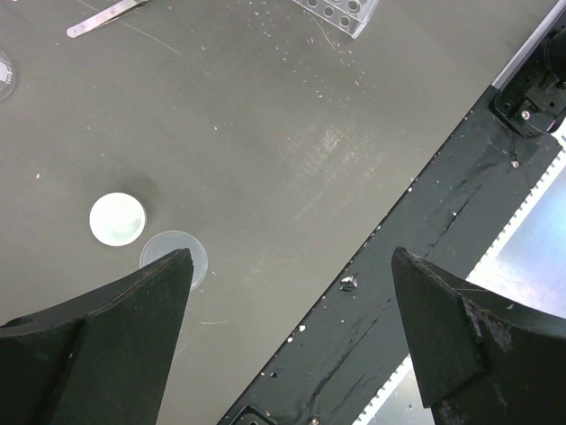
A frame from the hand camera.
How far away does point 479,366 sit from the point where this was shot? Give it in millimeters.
It's roughly 79 millimeters from the lens.
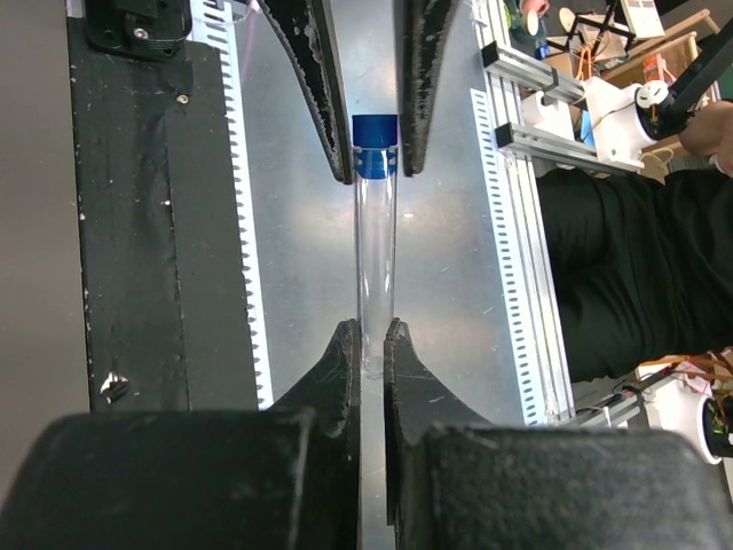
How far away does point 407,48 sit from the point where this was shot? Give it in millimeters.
It's roughly 94 millimeters from the lens.
